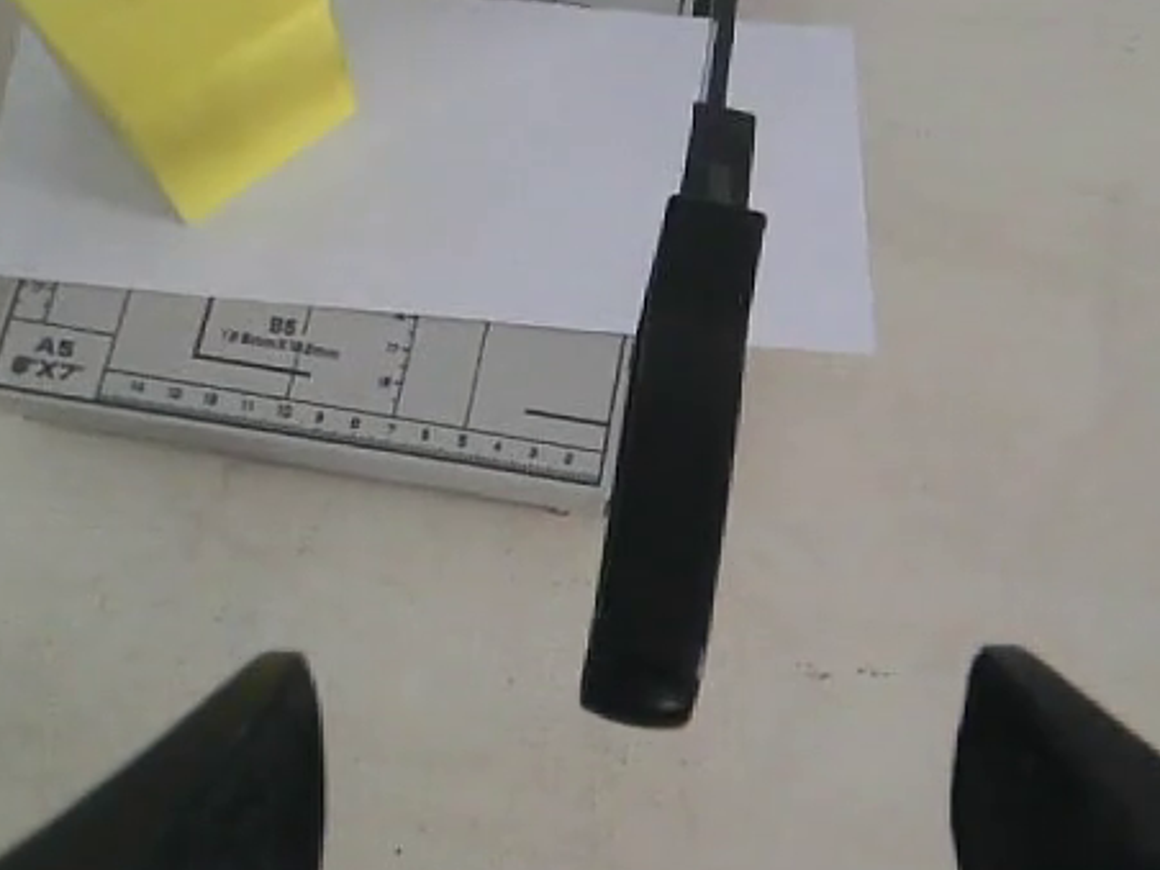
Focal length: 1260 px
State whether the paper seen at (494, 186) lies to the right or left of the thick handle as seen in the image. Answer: left
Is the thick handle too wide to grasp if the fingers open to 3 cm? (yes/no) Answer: no
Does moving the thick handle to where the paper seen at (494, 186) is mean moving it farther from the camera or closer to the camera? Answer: farther
